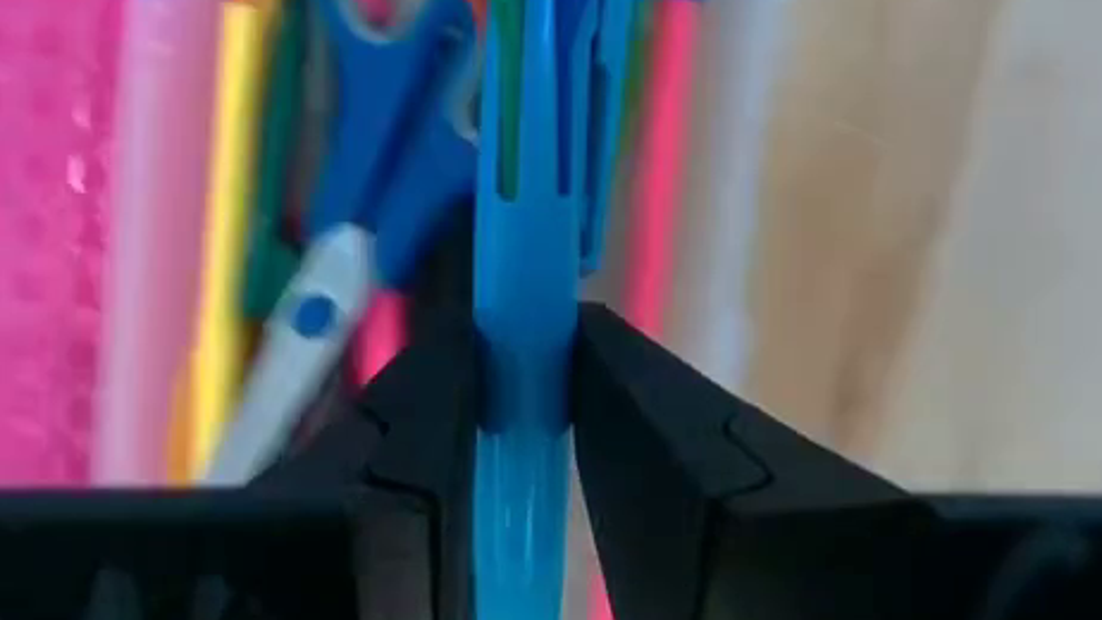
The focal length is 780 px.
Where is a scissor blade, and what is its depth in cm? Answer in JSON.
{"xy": [318, 313], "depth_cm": 17.4}
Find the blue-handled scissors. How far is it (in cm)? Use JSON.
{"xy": [397, 170], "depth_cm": 17.0}
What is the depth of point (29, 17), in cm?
21.1
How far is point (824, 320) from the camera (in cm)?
16.9
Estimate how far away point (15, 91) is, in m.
0.214
